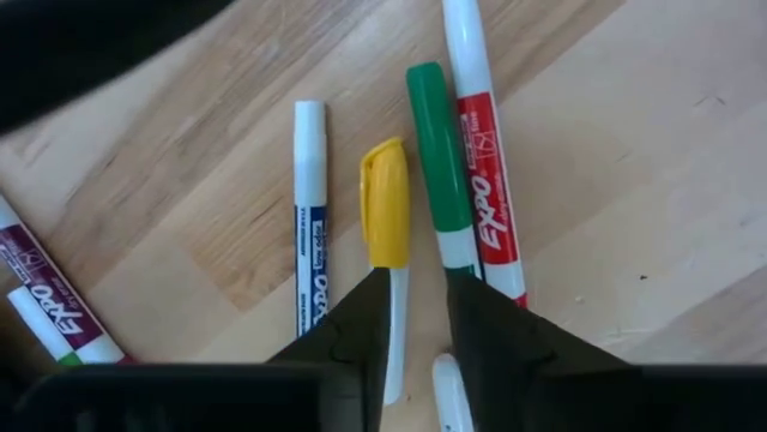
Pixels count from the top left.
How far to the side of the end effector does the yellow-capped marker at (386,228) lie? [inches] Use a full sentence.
Relative to the jaws, the side-to-side position of the yellow-capped marker at (386,228) is 0.4 inches to the left.
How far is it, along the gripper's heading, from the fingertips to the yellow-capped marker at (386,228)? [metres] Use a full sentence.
The fingertips would draw even with the yellow-capped marker at (386,228) after a forward move of 0.009 metres.
